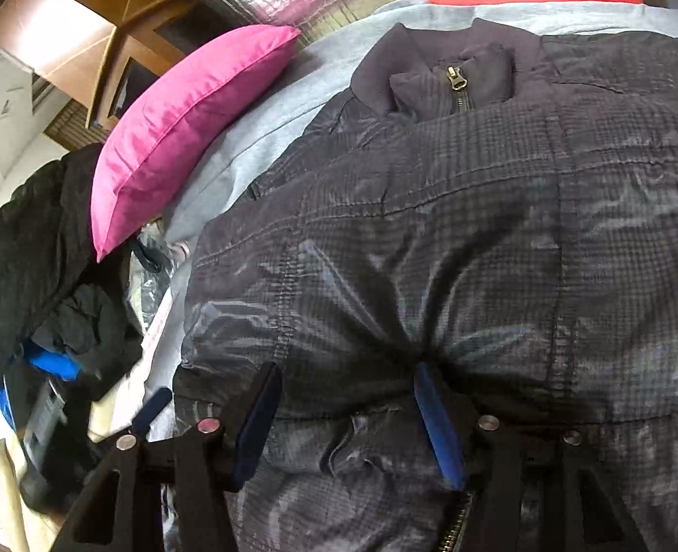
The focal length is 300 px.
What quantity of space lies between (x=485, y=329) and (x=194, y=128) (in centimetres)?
31.6

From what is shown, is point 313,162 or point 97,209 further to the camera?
point 97,209

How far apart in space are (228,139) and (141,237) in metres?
0.274

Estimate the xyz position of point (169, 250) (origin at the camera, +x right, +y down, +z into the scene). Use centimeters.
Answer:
(-29.8, -4.5, 46.3)

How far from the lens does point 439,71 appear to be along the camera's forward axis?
157 millimetres

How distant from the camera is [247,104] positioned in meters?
0.277

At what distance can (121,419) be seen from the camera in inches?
14.89

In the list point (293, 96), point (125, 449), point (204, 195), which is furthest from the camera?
point (204, 195)

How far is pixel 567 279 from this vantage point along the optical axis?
0.079 m

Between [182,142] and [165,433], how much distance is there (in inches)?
12.86

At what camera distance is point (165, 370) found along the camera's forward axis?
34.5 centimetres

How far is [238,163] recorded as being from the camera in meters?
0.304

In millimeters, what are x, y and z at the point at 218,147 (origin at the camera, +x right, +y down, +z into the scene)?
(-144, -154, 312)

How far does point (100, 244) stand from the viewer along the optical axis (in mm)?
301

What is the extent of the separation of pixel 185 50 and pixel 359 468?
2.627ft

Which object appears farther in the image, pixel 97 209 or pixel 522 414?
pixel 97 209

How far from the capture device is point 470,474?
0.059 m
